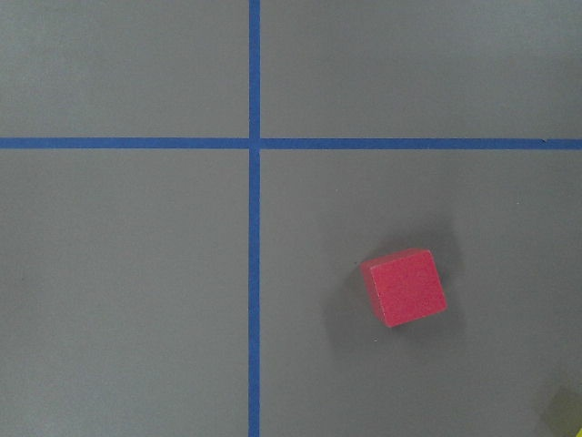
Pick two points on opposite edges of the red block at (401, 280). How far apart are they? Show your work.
Physical span ≈ 5.3 cm
Endpoints: (394, 254), (413, 318)
Span in pixels = sqrt((413 - 394)^2 + (318 - 254)^2) = 67 px
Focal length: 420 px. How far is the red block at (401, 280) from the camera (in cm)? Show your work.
Distance from the camera = focal length * physical span / span in pixels = 420 * 5.3 / 67 = 33.2 cm
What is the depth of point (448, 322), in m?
0.384
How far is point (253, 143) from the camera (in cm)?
38.6
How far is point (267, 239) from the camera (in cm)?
38.4
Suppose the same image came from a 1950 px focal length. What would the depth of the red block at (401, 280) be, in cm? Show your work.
Distance from the camera = focal length * physical span / span in pixels = 1950 * 5.3 / 67 = 154.3 cm
